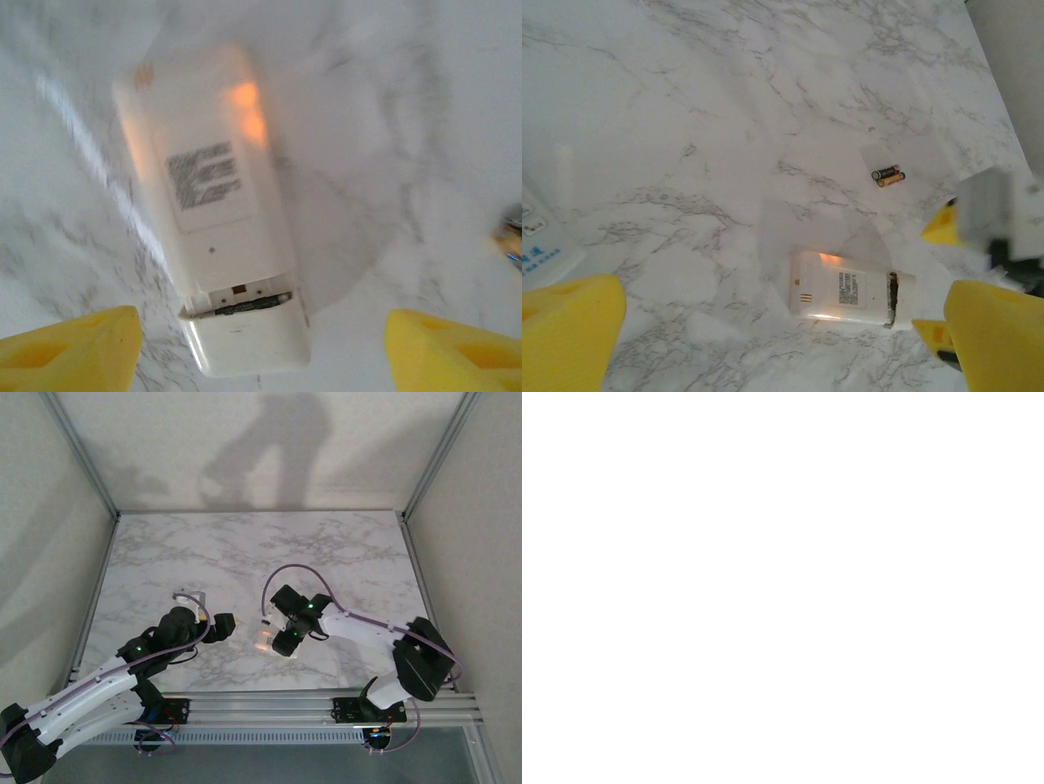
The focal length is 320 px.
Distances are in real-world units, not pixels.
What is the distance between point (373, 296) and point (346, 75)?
10.2cm

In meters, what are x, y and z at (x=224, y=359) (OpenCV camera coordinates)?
(-0.016, 0.070, 0.137)

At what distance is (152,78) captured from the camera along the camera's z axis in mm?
121

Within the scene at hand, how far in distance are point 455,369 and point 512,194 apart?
0.122 metres

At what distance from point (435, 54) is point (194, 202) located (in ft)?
0.391

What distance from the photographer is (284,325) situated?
5.23 inches

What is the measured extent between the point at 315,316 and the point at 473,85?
12.6 cm

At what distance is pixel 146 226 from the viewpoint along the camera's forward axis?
14.6cm

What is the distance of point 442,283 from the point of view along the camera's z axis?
0.501 feet

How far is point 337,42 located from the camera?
0.136 meters

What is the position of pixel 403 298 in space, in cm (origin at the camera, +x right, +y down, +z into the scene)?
(6.9, 4.9, 15.3)

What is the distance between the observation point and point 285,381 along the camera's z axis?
0.159 m

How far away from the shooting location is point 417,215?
148mm

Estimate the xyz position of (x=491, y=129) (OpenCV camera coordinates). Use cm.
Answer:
(10.2, -2.9, 14.2)

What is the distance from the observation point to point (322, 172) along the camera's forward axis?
0.472 ft

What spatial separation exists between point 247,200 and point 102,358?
0.235 feet

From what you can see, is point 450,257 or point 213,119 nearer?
point 213,119

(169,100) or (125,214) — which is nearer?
(169,100)

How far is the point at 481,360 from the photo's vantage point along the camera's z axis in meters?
0.069

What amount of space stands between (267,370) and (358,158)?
101 millimetres
